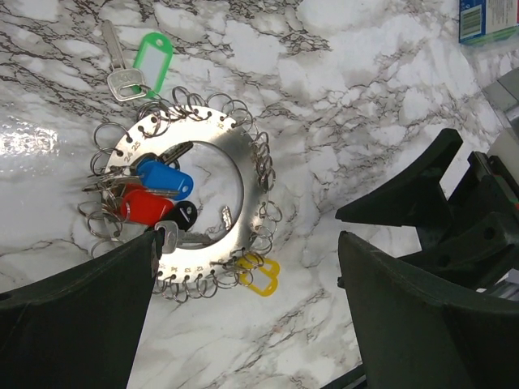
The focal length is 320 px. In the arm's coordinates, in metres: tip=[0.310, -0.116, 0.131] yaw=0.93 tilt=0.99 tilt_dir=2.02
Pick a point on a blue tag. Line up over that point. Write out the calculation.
Blue tag: at (157, 176)
Spot straight below the gripper: (169, 219)
Gap right in the picture ≈ -0.011 m
Gap up in the picture ≈ 0.032 m
Picture right, in the arm's axes = (cos(yaw), sin(yaw)) = (cos(0.93), sin(0.93)) = (0.598, 0.802)
Picture up, in the arm's axes = (-sin(yaw), cos(yaw)) = (-0.802, 0.598)
Move = gap right × picture right + gap up × picture up = -0.011 × (0.598, 0.802) + 0.032 × (-0.802, 0.598) = (-0.032, 0.010) m
New position = tip + move = (0.310, -0.116) + (-0.032, 0.010) = (0.278, -0.106) m
Length of the move = √((-0.032)² + 0.010²) = 0.034 m
Lined up already (within 0.02 m)? 0.034 ≥ 0.02, so no
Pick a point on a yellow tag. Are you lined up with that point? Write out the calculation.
Yellow tag: at (269, 269)
Spot straight below the gripper: (169, 219)
Gap right in the picture ≈ 0.099 m
Gap up in the picture ≈ -0.056 m
Picture right, in the arm's axes = (cos(yaw), sin(yaw)) = (cos(0.93), sin(0.93)) = (0.598, 0.802)
Picture up, in the arm's axes = (-sin(yaw), cos(yaw)) = (-0.802, 0.598)
Move = gap right × picture right + gap up × picture up = 0.099 × (0.598, 0.802) + (-0.056) × (-0.802, 0.598) = (0.104, 0.046) m
New position = tip + move = (0.310, -0.116) + (0.104, 0.046) = (0.414, -0.070) m
Length of the move = √(0.104² + 0.046²) = 0.114 m
Lined up (within 0.02 m)? 0.114 ≥ 0.02, so no
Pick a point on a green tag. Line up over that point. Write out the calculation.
Green tag: at (156, 50)
Spot straight below the gripper: (169, 219)
Gap right in the picture ≈ -0.008 m
Gap up in the picture ≈ 0.124 m
Picture right, in the arm's axes = (cos(yaw), sin(yaw)) = (cos(0.93), sin(0.93)) = (0.598, 0.802)
Picture up, in the arm's axes = (-sin(yaw), cos(yaw)) = (-0.802, 0.598)
Move = gap right × picture right + gap up × picture up = -0.008 × (0.598, 0.802) + 0.124 × (-0.802, 0.598) = (-0.104, 0.068) m
New position = tip + move = (0.310, -0.116) + (-0.104, 0.068) = (0.206, -0.048) m
Length of the move = √((-0.104)² + 0.068²) = 0.124 m
Lined up already (within 0.02 m)? 0.124 ≥ 0.02, so no
